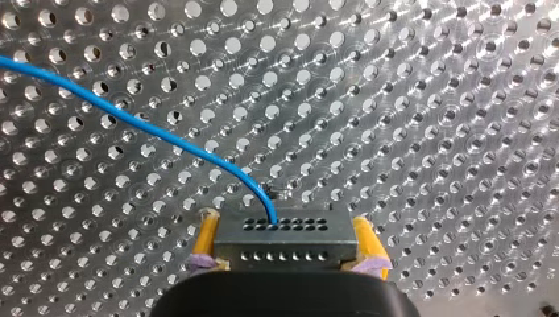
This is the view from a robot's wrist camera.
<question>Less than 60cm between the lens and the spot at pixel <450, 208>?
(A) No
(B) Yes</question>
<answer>(B) Yes</answer>
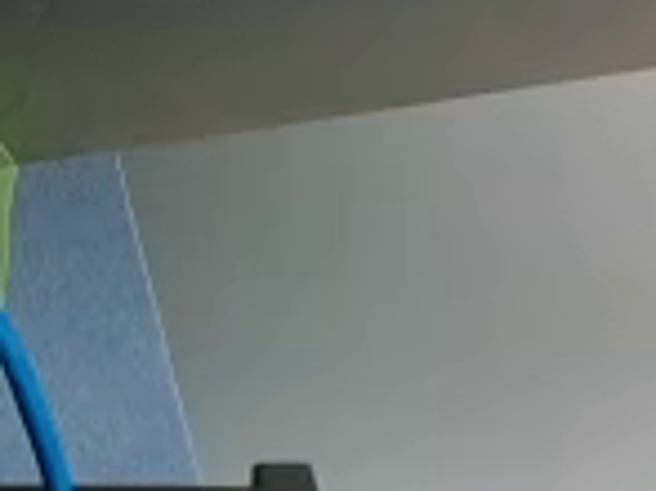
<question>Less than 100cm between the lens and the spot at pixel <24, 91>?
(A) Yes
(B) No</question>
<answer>(A) Yes</answer>
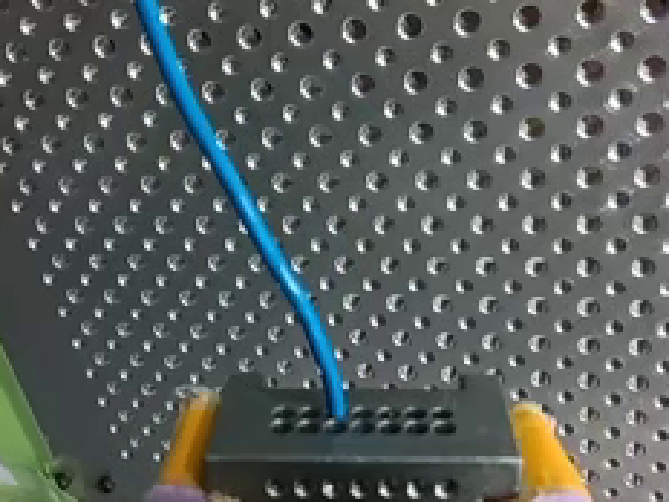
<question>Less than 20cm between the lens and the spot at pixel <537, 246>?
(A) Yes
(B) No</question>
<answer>(B) No</answer>
